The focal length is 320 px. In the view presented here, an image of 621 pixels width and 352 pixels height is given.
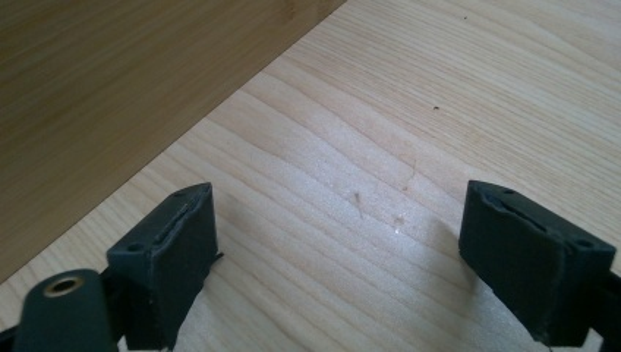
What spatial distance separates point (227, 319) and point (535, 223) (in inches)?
3.17

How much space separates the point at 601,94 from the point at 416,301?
122 mm

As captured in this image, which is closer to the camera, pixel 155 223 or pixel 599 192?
pixel 155 223

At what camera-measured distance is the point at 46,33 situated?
0.071m

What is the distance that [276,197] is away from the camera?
110 millimetres

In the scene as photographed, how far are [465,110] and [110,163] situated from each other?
0.132 meters

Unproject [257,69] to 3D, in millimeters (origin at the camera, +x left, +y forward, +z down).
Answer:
(23, 137, -46)

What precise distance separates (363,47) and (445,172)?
71 millimetres

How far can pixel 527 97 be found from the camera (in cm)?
13.2

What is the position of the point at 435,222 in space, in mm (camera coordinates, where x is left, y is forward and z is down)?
(-42, 105, 15)

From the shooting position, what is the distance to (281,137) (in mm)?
122

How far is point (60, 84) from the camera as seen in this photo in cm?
7.9

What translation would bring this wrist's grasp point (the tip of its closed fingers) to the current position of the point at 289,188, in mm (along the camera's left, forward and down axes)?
(16, -1, -2)

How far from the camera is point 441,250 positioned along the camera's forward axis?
0.330 feet

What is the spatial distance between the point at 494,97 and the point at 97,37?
5.54 inches

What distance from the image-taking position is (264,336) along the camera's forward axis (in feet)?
0.291

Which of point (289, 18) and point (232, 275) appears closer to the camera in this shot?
point (232, 275)

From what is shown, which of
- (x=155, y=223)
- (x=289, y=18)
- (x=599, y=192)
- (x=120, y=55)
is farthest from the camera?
(x=289, y=18)

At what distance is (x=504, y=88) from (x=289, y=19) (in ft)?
0.316

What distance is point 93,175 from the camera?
10.0 centimetres

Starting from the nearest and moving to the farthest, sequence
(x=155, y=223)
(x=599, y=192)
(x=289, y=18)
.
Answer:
1. (x=155, y=223)
2. (x=599, y=192)
3. (x=289, y=18)

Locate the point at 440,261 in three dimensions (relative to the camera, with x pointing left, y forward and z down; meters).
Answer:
(-0.040, 0.099, 0.027)

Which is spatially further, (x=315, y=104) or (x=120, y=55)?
(x=315, y=104)

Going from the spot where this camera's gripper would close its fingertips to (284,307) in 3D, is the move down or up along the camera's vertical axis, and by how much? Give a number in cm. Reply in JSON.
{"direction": "down", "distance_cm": 3.2}

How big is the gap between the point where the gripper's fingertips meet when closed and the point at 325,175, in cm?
0.8

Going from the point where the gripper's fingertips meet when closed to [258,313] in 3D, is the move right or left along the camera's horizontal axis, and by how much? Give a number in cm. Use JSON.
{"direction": "left", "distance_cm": 2.4}

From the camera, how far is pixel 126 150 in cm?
10.5
